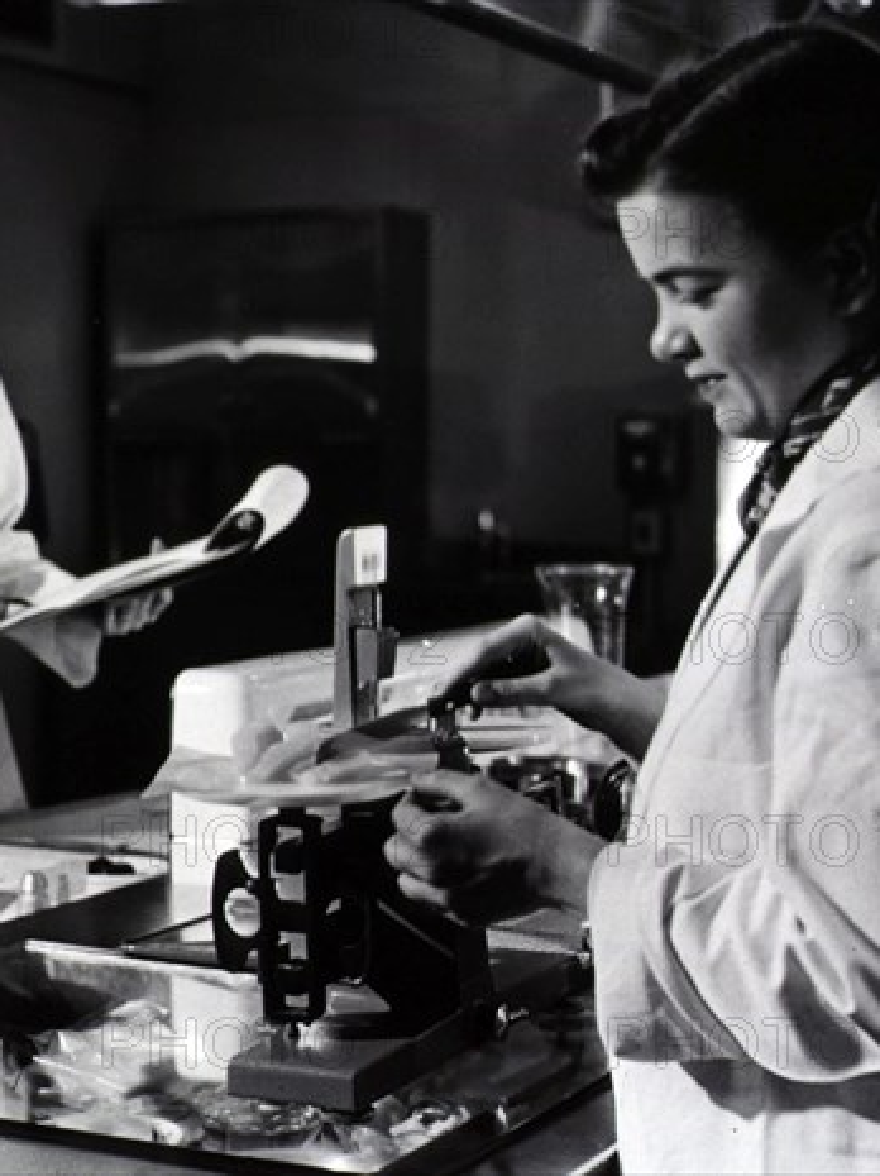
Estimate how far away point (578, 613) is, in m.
3.08
